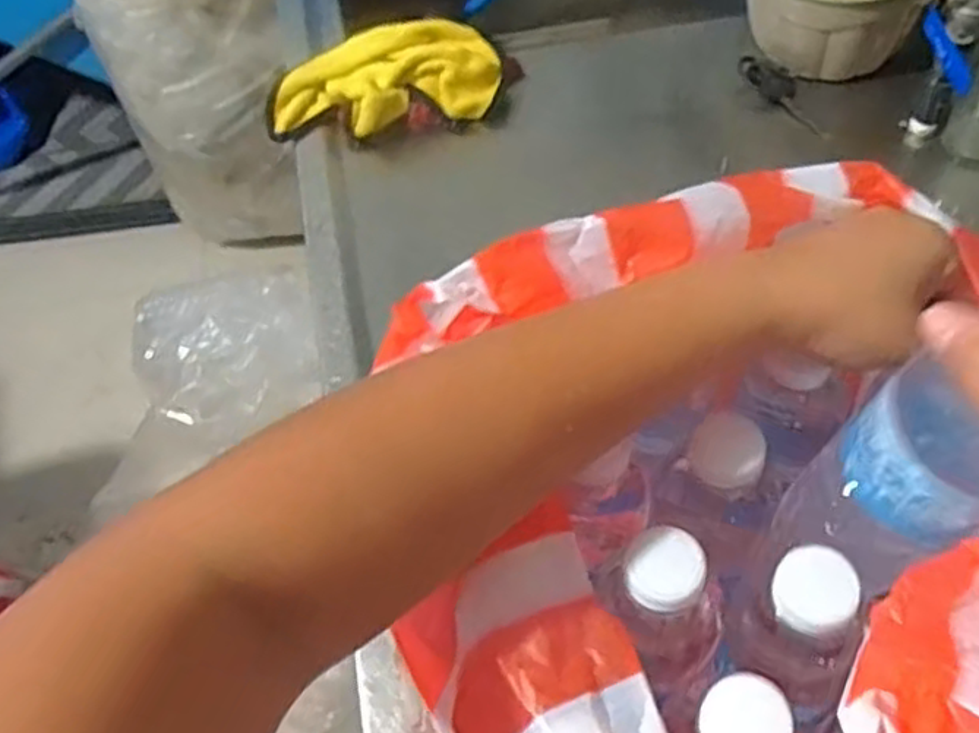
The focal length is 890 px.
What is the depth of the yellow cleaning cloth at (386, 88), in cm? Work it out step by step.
Endpoints: (271, 100), (504, 62)
Physical size ≈ 21.3 cm
Size in pixels = √((504 − 271)² + (100 − 62)²) = 236 px
Distance from the camera = focal length × physical size ÷ size in pixels = 890 × 21.3 ÷ 236 = 80.3 cm
